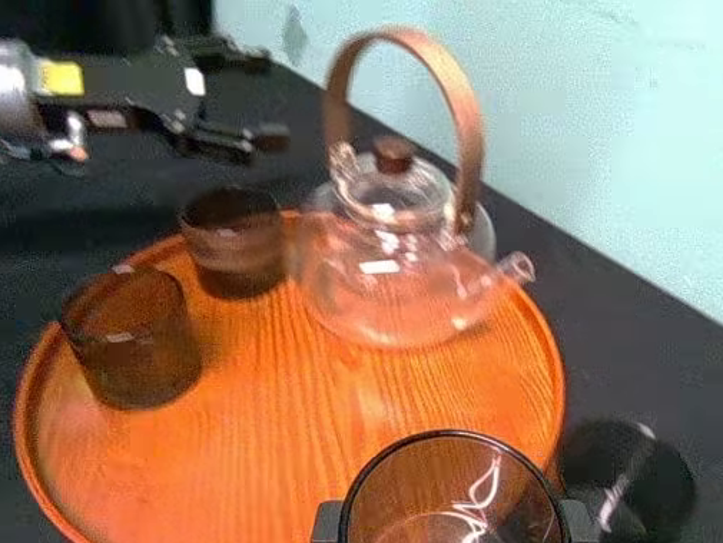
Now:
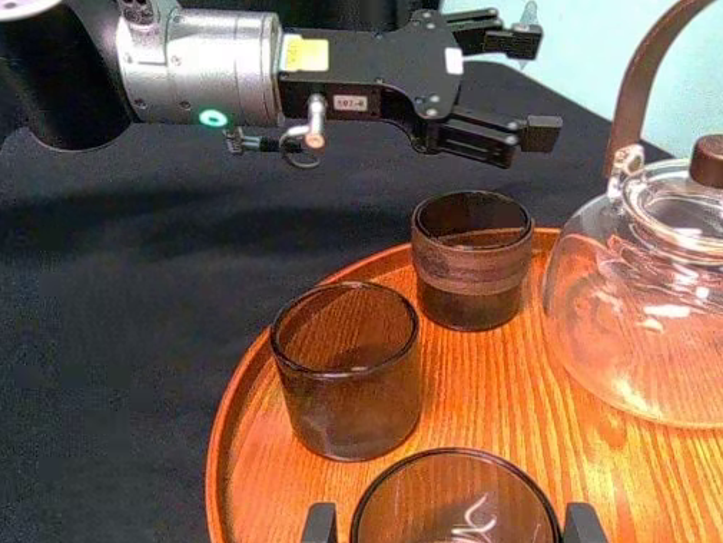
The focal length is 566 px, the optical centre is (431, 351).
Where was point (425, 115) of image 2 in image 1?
[173, 129]
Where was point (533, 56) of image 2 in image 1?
[268, 73]
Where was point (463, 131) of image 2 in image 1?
[207, 141]
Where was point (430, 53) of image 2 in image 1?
[172, 75]
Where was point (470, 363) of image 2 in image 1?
[243, 324]
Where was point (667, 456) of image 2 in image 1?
[390, 371]
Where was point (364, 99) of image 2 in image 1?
[119, 115]
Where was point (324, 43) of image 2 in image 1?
[76, 68]
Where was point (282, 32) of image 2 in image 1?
[34, 57]
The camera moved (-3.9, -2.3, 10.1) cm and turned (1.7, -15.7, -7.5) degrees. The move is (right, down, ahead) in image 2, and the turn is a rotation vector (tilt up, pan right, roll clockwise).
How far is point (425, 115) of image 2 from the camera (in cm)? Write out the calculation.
Match in image 1: (173, 129)
Lens distortion: small
Corrected for the turn = (173, 129) rotated by (-1.7, 15.7, 7.5) degrees = (371, 144)
Shift in x = 371 - 425 = -54 px
Pixels from centre = 371 - 431 = -60 px
Depth = (focal length × move right - pixels from centre × move ahead) / shift = (566 × (-3.9) - (-60) × 10.1) / (-54) = (-2207.4 - (-606)) / (-54) = -1601.4 / (-54) = 29.7 cm
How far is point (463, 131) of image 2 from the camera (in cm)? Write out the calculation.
Match in image 1: (207, 141)
Lens distortion: small
Corrected for the turn = (207, 141) rotated by (-1.7, 15.7, 7.5) degrees = (399, 156)
Shift in x = 399 - 463 = -64 px
Pixels from centre = 399 - 431 = -32 px
Depth = (focal length × move right - pixels from centre × move ahead) / shift = (566 × (-3.9) - (-32) × 10.1) / (-64) = (-2207.4 - (-323.2)) / (-64) = -1884.2 / (-64) = 29.4 cm
